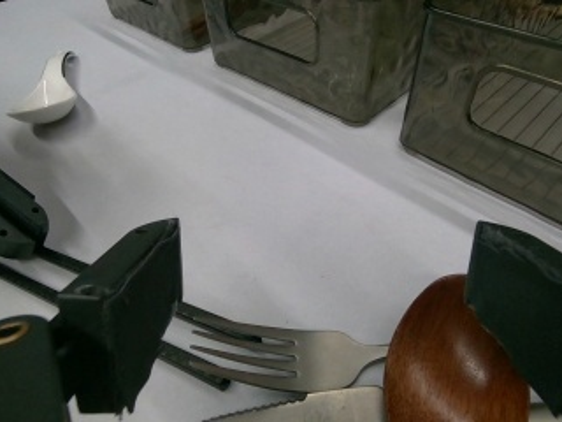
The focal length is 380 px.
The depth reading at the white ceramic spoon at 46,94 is two hundred seventy-six millimetres.
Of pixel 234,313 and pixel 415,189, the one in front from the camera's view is pixel 234,313.
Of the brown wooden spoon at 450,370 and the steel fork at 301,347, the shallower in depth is the brown wooden spoon.
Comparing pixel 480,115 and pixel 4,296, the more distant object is pixel 480,115.
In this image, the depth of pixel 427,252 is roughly one hundred seventy-two millimetres.
